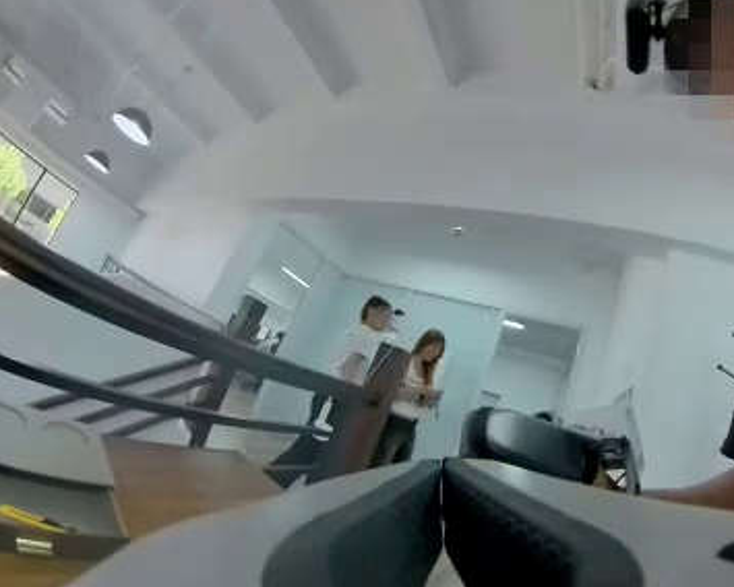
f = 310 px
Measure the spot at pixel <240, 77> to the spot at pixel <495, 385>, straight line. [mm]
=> 5502 mm
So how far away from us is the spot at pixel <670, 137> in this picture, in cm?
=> 124.8 cm
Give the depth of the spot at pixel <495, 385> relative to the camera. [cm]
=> 390.8 cm
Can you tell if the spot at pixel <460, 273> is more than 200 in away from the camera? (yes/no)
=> no
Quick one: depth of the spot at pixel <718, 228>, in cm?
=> 93.6 cm
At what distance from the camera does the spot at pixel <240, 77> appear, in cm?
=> 385.9 cm
